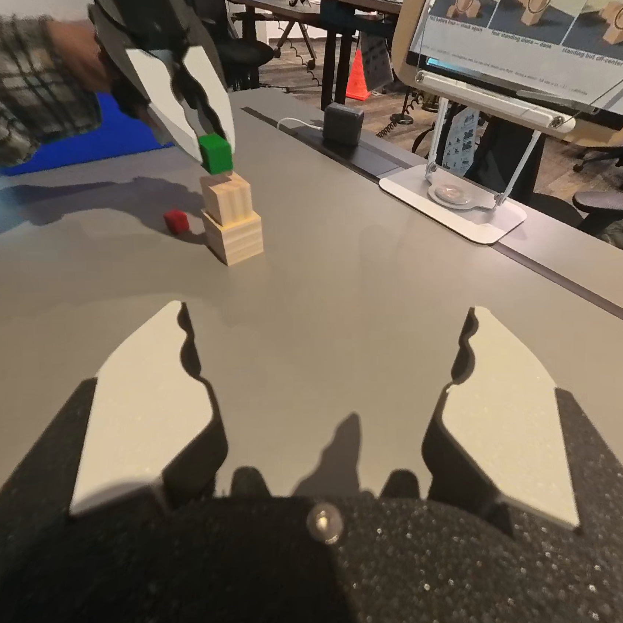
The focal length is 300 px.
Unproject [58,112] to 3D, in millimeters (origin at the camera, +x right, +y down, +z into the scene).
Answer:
(-249, -197, 315)

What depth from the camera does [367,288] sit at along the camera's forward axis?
0.36 metres

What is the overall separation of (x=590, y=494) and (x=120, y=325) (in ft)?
1.14

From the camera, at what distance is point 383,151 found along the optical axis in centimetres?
63.2

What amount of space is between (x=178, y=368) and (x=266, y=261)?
0.30 metres

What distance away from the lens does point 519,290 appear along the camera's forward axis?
372 mm

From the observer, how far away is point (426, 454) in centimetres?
7.5

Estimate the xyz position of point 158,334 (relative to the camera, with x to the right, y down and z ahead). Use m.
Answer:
(-0.049, 0.008, 0.100)

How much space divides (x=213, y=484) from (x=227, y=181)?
28.6 centimetres

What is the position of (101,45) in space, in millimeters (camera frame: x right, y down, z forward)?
(-167, -213, 254)

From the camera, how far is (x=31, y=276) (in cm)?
34.0

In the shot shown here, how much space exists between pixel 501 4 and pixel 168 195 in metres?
0.48

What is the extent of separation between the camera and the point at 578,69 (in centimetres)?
31.1

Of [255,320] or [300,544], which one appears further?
[255,320]

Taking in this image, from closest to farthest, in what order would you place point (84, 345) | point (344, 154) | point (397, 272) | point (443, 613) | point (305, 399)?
point (443, 613), point (305, 399), point (84, 345), point (397, 272), point (344, 154)

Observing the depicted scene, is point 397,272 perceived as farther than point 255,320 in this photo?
Yes

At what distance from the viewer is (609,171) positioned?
8.419ft

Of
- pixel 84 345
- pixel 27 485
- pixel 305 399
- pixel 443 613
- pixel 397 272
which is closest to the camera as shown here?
pixel 443 613

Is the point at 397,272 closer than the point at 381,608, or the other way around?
the point at 381,608

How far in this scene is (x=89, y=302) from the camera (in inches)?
12.65

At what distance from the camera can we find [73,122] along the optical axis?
32.8cm

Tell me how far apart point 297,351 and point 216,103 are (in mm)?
252

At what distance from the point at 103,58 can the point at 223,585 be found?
394mm
